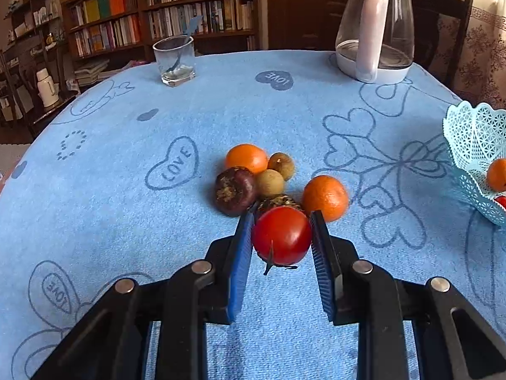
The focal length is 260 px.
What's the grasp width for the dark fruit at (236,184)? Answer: Roughly 3.7 cm
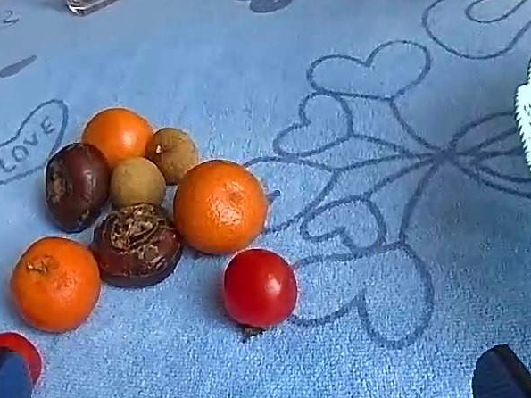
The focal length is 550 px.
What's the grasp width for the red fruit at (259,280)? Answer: Roughly 2.7 cm
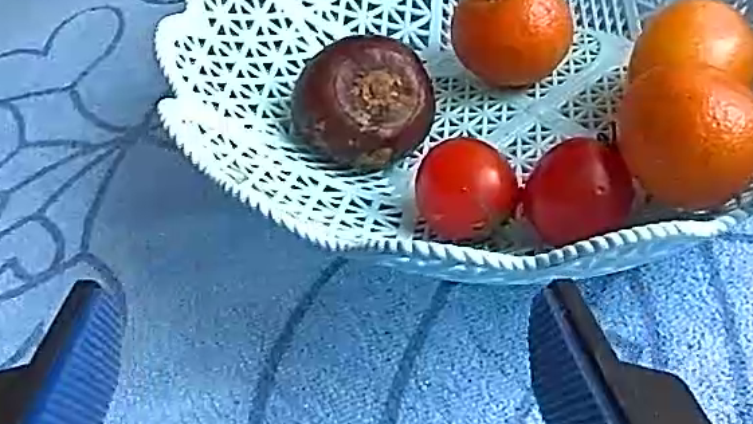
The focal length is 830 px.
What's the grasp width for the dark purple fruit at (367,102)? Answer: Roughly 4.1 cm
